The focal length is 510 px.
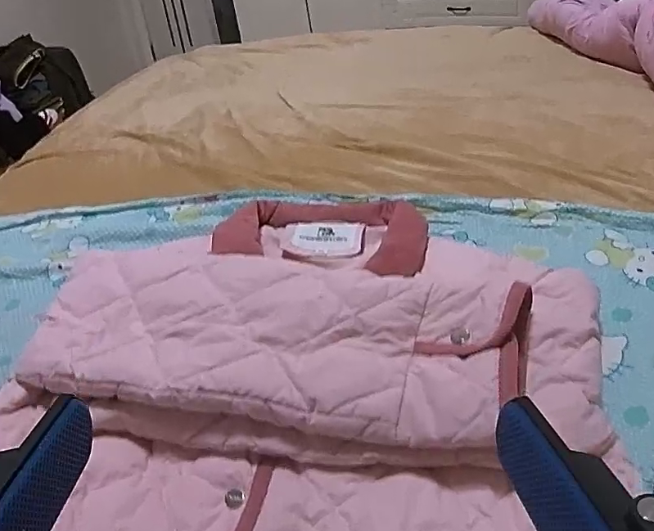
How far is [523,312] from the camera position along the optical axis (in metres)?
0.353

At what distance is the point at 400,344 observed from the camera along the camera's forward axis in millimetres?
359

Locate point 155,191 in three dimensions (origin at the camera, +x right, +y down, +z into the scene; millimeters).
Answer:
(-266, -116, 744)

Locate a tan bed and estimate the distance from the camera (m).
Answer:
[381,110], 0.919 m

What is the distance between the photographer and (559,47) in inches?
50.27

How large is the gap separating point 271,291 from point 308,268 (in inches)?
1.70

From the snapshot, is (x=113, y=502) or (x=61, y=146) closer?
(x=113, y=502)

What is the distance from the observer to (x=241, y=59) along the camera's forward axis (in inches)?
56.87

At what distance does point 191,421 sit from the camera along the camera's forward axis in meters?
0.343

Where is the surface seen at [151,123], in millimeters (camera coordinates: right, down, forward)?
(-386, -314, 1033)

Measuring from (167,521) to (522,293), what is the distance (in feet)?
0.979

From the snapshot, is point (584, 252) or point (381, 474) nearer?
point (381, 474)

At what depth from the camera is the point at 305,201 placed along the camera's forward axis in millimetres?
644

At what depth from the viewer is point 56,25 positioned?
2.297 m

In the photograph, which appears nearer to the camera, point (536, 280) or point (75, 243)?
point (536, 280)

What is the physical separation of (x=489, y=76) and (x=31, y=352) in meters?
1.060

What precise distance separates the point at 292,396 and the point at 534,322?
0.642ft

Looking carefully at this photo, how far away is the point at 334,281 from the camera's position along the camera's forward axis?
1.325 ft
